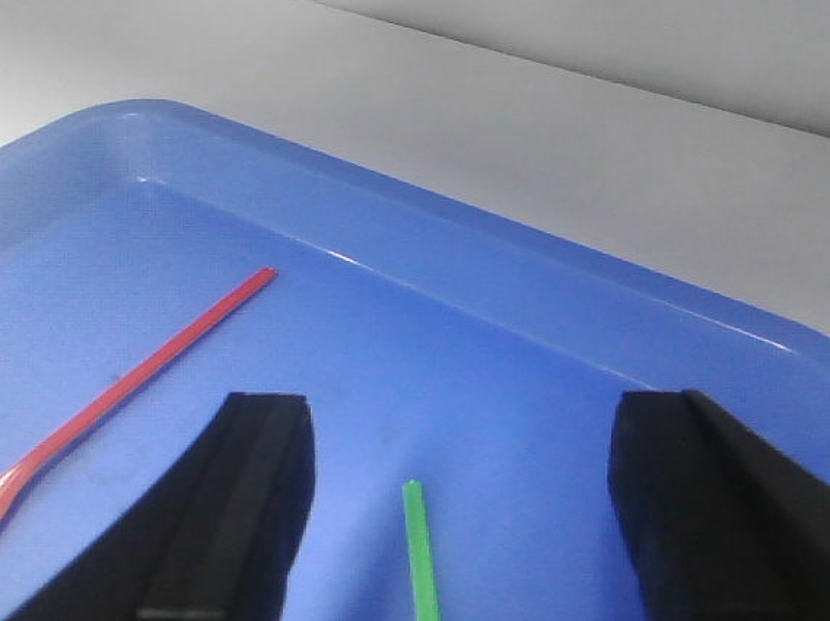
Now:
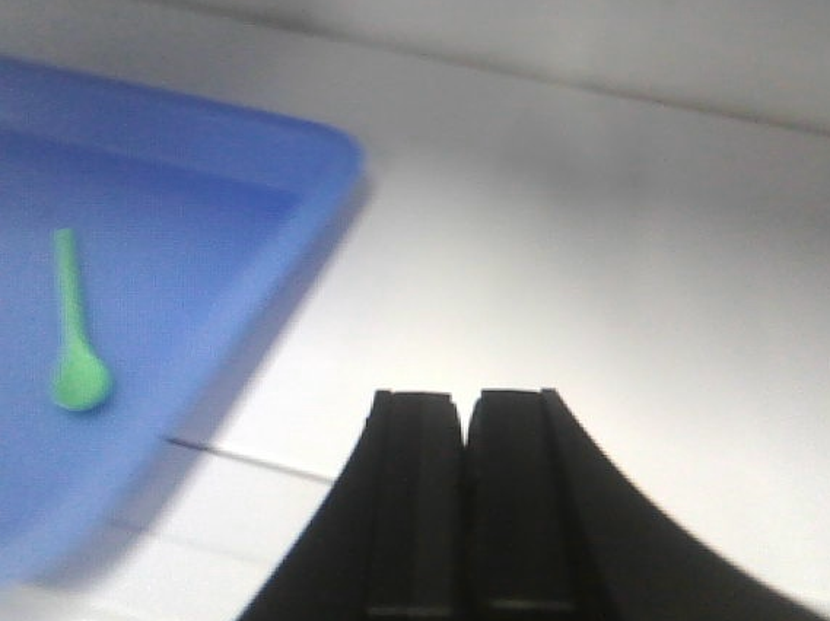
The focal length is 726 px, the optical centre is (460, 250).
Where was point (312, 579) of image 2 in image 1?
on the gripper
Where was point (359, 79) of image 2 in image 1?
[793, 211]
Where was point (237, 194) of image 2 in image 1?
hidden
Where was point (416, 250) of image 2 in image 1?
out of view
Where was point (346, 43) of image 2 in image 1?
[758, 142]
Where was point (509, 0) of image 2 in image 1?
out of view
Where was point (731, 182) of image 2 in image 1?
out of view
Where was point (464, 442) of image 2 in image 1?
on the gripper
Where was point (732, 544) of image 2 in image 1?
out of view
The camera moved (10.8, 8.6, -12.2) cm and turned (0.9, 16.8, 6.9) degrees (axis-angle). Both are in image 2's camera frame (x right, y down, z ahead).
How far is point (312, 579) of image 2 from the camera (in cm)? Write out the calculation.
Same point in image 1: it moves with the camera, so can't triangulate
Depth ≈ 7.4 cm
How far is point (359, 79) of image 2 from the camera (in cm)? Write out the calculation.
Same point in image 1: (793, 211)
Lens distortion: small
Without the rotation = (793, 211) rotated by (-0.9, -16.8, -6.9) degrees = (555, 201)
Parallax in x = 555 − 359 = 196 px
Pixels from centre = 555 − 460 = 95 px
Depth = (focal length × move right − pixels from centre × move ahead) ÷ parallax = (726 × 10.8 − 95 × (-12.2)) ÷ 196 = (7840.8 − (-1159)) ÷ 196 = 8999.8 ÷ 196 = 45.9 cm
